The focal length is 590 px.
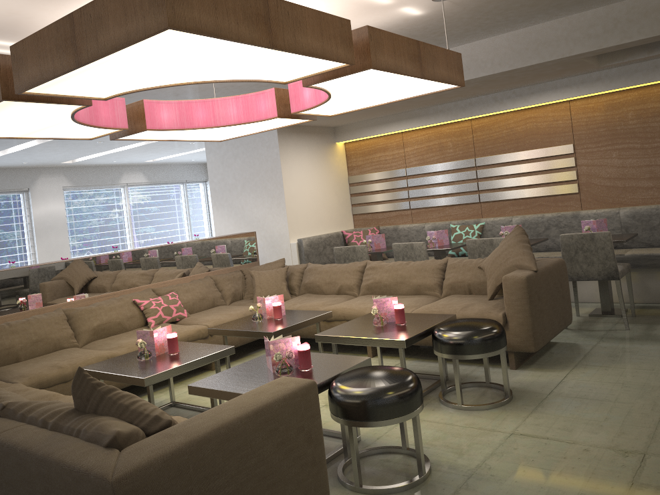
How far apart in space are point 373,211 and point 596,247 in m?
3.35

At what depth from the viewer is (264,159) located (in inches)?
270

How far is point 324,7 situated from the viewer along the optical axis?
3772mm

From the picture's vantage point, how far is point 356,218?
25.4 feet

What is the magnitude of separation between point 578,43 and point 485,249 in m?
1.84

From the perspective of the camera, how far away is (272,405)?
192 centimetres

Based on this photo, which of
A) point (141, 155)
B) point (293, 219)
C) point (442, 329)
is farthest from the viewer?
point (141, 155)

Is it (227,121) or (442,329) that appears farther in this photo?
(227,121)

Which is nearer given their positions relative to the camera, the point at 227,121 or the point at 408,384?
the point at 408,384

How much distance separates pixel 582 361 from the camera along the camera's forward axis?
395 centimetres

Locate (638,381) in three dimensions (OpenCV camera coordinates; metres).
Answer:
(1.77, 0.77, 3.47)

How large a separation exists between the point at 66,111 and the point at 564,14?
148 inches

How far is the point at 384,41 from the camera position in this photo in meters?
3.12

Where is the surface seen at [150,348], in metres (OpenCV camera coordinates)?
(-1.10, 0.62, 3.70)

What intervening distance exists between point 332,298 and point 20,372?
8.07ft

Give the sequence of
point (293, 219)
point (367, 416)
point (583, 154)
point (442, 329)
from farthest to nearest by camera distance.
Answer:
point (293, 219), point (583, 154), point (442, 329), point (367, 416)

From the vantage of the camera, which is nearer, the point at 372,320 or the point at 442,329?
the point at 442,329

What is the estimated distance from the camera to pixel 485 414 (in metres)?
3.26

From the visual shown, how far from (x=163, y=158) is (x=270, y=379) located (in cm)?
999

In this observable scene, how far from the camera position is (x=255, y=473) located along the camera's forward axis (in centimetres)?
182

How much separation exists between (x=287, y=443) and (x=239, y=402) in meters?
0.20

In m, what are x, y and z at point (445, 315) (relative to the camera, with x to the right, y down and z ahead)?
(0.75, 0.44, 3.88)

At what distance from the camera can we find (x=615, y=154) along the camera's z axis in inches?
227
